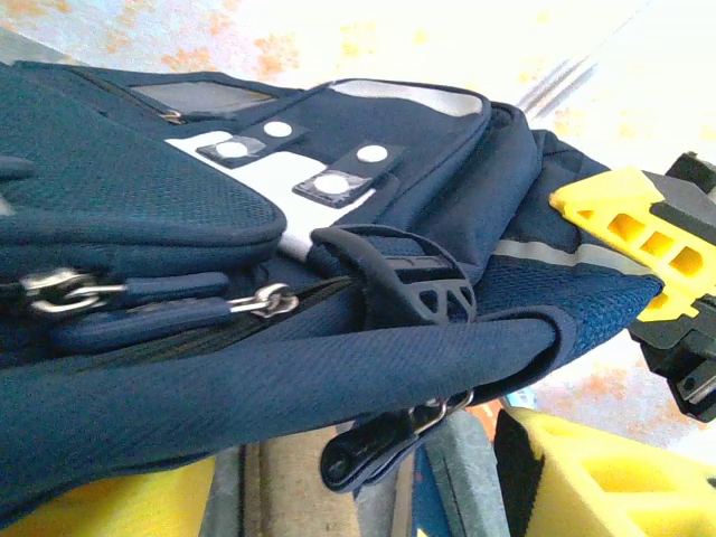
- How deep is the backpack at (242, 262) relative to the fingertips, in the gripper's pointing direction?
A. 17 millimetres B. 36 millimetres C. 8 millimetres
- B.
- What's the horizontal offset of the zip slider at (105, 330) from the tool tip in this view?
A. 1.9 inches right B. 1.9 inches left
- B.
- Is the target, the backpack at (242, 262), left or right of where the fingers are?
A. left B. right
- A.
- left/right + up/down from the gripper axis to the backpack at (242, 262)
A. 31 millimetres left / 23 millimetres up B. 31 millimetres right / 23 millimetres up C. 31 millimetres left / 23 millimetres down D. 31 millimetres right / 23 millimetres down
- A.
